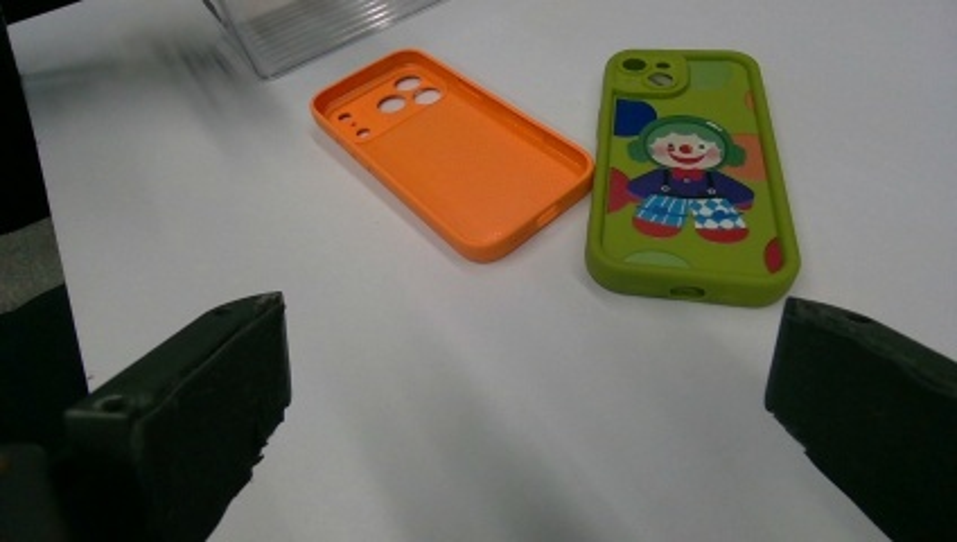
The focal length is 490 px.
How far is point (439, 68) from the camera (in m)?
0.282
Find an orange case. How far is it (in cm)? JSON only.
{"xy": [486, 175], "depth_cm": 23.4}
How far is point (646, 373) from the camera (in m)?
0.167
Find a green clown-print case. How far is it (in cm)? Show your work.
Location: (691, 242)
Endpoints: (598, 167), (782, 182)
Size in pixels = sqrt((782 - 598)^2 + (182 - 167)^2) = 185 px
Real size ≈ 7.3 cm
Depth = focal length * real size / size in pixels = 490 * 7.3 / 185 = 19.3 cm
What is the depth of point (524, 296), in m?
0.192
